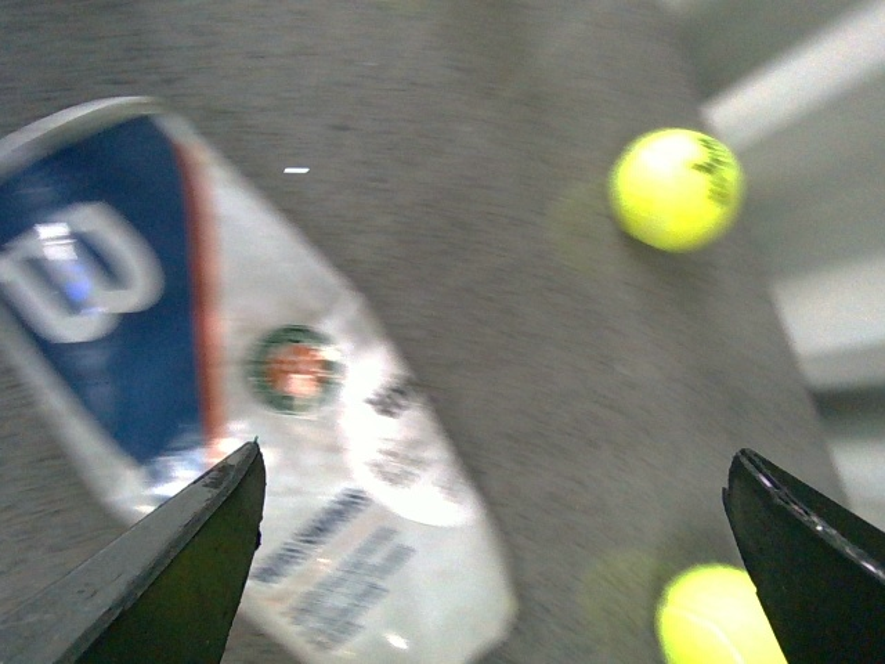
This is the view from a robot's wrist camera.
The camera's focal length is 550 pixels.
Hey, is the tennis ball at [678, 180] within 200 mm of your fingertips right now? no
